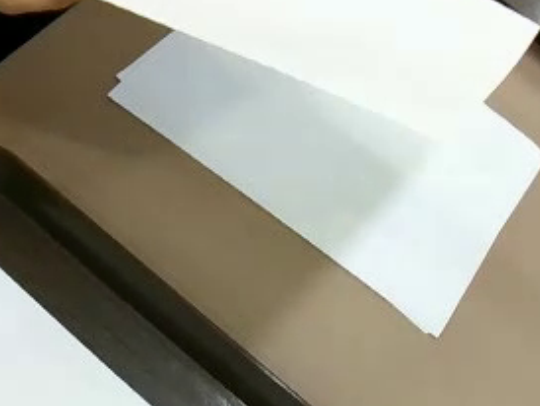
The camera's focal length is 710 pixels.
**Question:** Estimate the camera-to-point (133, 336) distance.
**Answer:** 43.5 centimeters

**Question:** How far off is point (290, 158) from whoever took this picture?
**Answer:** 52.8 centimeters

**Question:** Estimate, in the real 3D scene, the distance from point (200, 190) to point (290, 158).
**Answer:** 7.5 centimeters

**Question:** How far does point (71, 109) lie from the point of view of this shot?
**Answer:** 50.7 centimeters

